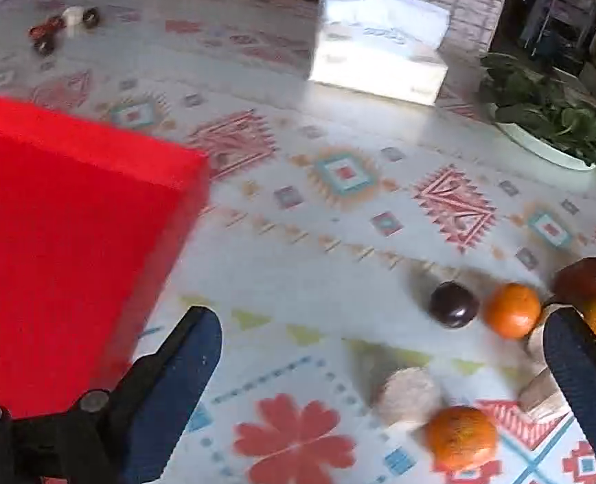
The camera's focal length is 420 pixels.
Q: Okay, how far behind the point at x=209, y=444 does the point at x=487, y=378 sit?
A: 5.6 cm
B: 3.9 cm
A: B
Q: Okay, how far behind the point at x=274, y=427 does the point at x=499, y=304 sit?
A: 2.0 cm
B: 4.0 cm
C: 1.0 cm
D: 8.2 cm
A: B
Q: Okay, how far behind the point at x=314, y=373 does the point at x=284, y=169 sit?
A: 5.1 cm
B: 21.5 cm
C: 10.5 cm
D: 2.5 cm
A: C
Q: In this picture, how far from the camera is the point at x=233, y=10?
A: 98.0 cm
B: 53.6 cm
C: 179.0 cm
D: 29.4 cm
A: B
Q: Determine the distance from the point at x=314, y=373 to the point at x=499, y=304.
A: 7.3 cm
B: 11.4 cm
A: B
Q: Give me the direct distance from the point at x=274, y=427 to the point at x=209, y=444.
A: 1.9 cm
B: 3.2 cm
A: B
